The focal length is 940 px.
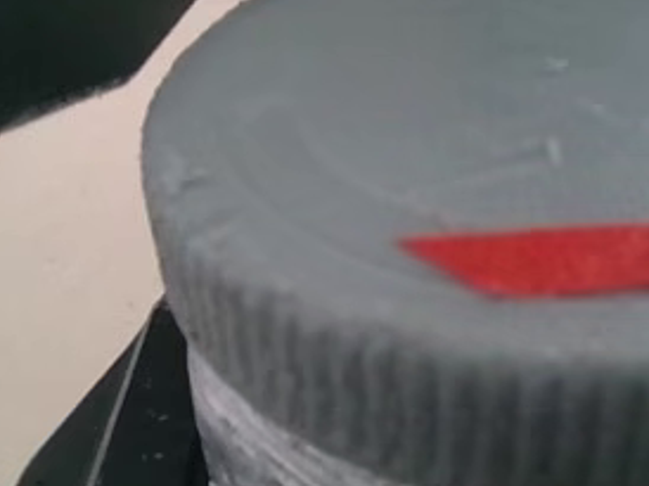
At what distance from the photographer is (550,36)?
0.061 meters

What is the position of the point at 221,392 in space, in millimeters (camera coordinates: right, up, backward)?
(-6, -9, -58)

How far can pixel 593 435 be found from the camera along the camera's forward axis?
2.00 inches

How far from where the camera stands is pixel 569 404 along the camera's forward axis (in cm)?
5.0

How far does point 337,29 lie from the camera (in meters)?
0.062

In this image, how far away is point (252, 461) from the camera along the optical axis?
5.8 centimetres

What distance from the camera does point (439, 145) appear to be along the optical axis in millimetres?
56

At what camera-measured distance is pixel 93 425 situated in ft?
0.231

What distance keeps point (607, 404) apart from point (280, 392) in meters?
0.018

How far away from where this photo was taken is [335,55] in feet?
0.198

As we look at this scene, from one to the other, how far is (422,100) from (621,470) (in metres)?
0.025

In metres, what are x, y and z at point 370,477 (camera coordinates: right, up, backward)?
(0.003, -0.014, -0.054)

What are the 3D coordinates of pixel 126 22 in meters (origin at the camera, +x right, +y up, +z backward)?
(-0.016, 0.019, -0.079)

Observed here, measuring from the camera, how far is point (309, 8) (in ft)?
0.212
